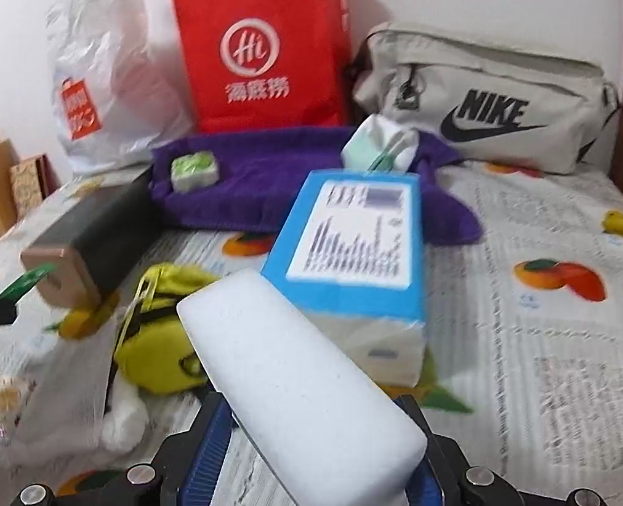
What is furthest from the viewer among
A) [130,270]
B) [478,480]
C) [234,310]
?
[130,270]

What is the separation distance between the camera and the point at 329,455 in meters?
0.077

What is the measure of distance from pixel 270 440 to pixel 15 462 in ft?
0.715

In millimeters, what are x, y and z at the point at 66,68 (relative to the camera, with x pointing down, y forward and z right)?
(-303, 450, -373)

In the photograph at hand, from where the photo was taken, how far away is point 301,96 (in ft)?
1.632

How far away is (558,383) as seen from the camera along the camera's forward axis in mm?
182

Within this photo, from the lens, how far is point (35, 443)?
17.5 centimetres

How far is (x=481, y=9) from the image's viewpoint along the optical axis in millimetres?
466

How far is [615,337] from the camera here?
203mm

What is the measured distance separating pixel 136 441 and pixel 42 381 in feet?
0.386

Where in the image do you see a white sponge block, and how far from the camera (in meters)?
(303, 392), 0.091 meters

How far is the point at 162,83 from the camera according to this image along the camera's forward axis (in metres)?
0.534

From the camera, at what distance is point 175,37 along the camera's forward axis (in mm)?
583

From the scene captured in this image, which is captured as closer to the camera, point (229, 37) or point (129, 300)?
point (129, 300)

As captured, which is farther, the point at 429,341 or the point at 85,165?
the point at 85,165

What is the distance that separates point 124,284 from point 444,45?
46.0cm

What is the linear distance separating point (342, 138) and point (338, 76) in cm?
9.8

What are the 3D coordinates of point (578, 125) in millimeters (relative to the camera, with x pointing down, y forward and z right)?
(-184, 394, 351)
